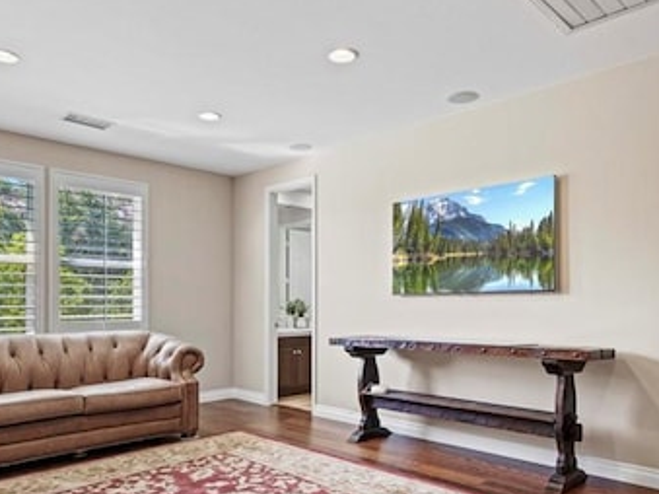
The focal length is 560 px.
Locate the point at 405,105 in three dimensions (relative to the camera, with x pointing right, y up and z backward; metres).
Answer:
(0.58, 1.05, -4.37)

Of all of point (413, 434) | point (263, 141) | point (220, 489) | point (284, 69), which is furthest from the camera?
point (263, 141)

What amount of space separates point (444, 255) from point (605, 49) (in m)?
1.74

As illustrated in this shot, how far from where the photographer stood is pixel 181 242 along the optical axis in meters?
6.21

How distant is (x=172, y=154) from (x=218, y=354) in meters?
2.29

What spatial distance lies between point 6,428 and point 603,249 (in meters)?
4.07

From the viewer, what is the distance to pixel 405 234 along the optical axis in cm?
473

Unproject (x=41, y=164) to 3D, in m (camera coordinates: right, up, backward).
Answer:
(-2.62, 0.73, -5.23)

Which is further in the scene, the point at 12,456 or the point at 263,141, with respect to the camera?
the point at 263,141

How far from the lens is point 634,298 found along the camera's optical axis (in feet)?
11.3

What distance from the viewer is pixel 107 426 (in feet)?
13.1

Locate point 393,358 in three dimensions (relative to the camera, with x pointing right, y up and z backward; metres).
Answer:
(0.56, -0.99, -4.77)

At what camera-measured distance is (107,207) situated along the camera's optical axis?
5.65 meters

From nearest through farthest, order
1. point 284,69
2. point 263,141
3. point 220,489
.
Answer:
point 220,489 → point 284,69 → point 263,141

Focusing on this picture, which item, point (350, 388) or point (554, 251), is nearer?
point (554, 251)

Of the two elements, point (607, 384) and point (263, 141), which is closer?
point (607, 384)

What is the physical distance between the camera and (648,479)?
3219 mm

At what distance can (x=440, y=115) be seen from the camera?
4.57 metres

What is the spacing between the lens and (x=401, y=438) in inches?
174

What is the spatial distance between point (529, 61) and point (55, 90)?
3217mm

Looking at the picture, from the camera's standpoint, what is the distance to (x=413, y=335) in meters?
4.60

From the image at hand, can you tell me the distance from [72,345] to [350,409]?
8.17ft

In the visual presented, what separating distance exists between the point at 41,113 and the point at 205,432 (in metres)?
2.89
